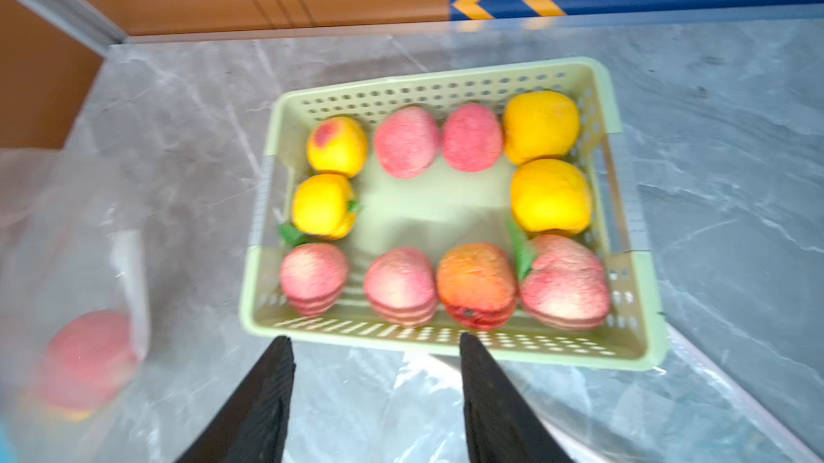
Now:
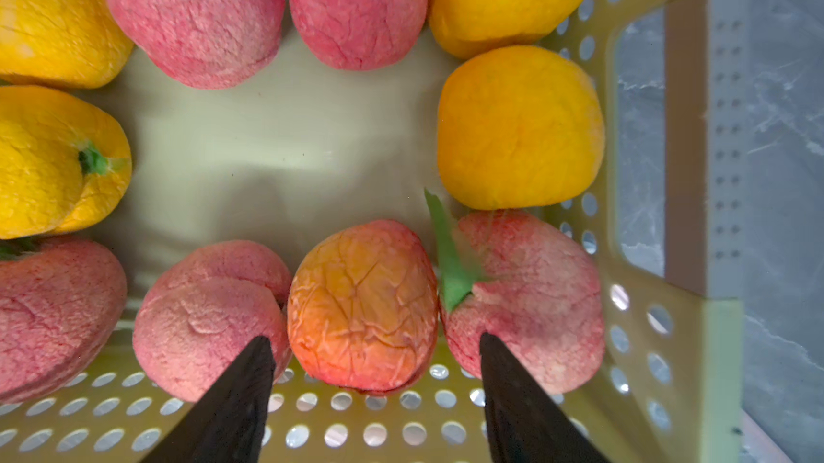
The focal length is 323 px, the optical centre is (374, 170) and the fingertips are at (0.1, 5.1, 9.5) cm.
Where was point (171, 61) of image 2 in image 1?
[397, 164]
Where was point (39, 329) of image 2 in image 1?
[330, 269]
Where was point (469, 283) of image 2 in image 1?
[530, 260]
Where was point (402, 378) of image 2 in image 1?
[498, 306]
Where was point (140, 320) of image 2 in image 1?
[371, 271]
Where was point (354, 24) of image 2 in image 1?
[471, 150]
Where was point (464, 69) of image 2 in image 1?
[520, 167]
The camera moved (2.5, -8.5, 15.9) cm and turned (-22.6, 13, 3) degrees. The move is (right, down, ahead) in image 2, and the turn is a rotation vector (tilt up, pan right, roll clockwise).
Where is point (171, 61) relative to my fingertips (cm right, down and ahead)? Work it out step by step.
Match in image 1: (397, 164)
Lens distortion: small
Without the rotation = (397, 164) rotated by (22.6, -13, -3) degrees = (317, 28)
Disparity in x = 317 − 171 = 146 px
Pixels from centre = 317 − 374 = -57 px
Depth = (focal length × move right − pixels from centre × move ahead) ÷ disparity = (323 × 2.5 − (-57) × 15.9) ÷ 146 = (807.5 − (-906.3)) ÷ 146 = 1713.8 ÷ 146 = 11.7 cm
Right of the camera ≈ -7.4 cm
Down from the camera ≈ -3.7 cm
Offset = (right, down, depth) − fingertips = (-7.4, -3.7, 11.7) − (0.1, 5.1, 9.5) = (-7.5, -8.8, 2.2) cm
Between the fingers? no
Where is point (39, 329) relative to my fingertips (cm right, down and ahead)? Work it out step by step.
Match in image 1: (330, 269)
Lens distortion: small
Without the rotation = (330, 269) rotated by (22.6, -13, -3) degrees = (256, 144)
Disparity in x = 256 − 39 = 217 px
Pixels from centre = 256 − 374 = -118 px
Depth = (focal length × move right − pixels from centre × move ahead) ÷ disparity = (323 × 2.5 − (-118) × 15.9) ÷ 217 = (807.5 − (-1876.2)) ÷ 217 = 2683.7 ÷ 217 = 12.4 cm
Right of the camera ≈ -12.9 cm
Down from the camera ≈ 5.7 cm
Offset = (right, down, depth) − fingertips = (-12.9, 5.7, 12.4) − (0.1, 5.1, 9.5) = (-13.0, 0.6, 2.9) cm
Between the fingers? no
